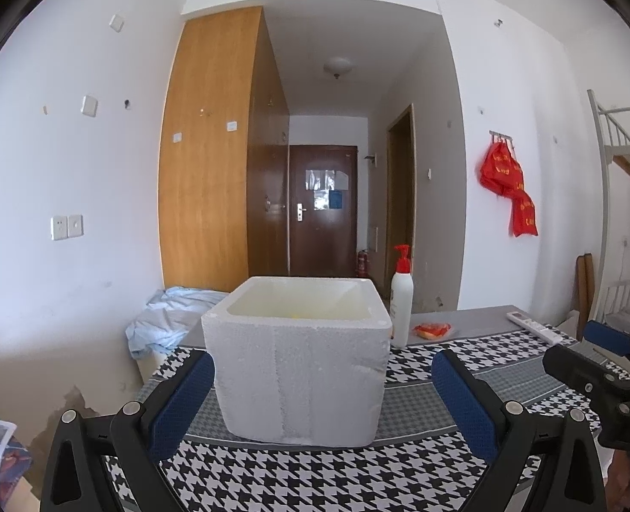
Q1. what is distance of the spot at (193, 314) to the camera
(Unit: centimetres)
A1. 122.2 cm.

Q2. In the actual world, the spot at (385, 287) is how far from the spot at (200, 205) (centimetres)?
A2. Close to 232.9 cm.

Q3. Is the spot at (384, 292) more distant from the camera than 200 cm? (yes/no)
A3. Yes.

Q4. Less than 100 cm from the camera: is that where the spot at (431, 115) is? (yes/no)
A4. No.

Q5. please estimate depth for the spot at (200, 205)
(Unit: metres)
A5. It's roughly 1.434 m from the lens.

